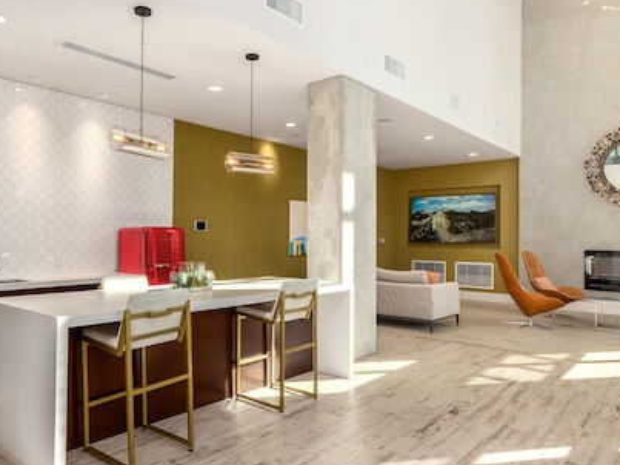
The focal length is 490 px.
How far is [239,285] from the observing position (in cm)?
450

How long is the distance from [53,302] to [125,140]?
127cm

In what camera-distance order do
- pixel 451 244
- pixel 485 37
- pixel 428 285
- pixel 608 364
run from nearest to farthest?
pixel 608 364 → pixel 428 285 → pixel 485 37 → pixel 451 244

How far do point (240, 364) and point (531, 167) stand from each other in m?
8.23

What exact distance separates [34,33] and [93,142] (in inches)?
87.3

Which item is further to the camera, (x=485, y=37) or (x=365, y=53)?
(x=485, y=37)

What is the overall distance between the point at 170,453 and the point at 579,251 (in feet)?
29.4

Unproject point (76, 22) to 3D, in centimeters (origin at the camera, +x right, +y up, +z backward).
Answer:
(-187, 168, -378)

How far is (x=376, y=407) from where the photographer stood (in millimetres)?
4025

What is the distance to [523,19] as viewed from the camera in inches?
411

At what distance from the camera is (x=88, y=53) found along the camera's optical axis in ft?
14.5

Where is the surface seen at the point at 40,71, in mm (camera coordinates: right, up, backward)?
(-2831, 1688, -4921)

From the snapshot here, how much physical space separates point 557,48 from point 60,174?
9.29m

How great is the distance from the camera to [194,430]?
3365mm

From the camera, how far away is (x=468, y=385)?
4.73m

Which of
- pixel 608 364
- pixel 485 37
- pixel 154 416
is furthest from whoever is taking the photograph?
pixel 485 37

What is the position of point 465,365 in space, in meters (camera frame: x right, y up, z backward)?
(1.64, -1.43, -5.47)

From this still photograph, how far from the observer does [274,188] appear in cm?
919

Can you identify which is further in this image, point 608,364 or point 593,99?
point 593,99

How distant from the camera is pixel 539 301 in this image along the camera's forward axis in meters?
7.90

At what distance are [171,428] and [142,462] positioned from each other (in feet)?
1.72

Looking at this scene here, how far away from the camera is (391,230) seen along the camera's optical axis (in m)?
12.4

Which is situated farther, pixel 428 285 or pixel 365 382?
pixel 428 285
